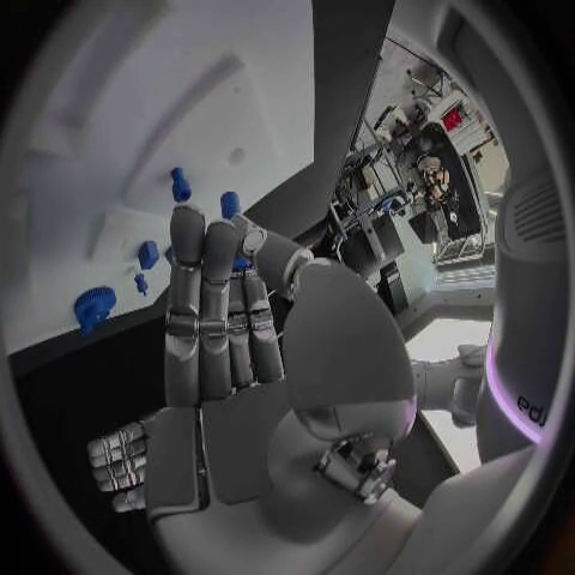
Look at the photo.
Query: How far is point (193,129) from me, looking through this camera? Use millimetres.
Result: 77 mm
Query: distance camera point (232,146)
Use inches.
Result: 4.4 in
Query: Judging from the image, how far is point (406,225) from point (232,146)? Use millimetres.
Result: 3423 mm
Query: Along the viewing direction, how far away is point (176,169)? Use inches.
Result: 3.6 in
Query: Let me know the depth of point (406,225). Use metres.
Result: 2.423 m
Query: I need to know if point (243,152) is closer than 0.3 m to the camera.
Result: yep
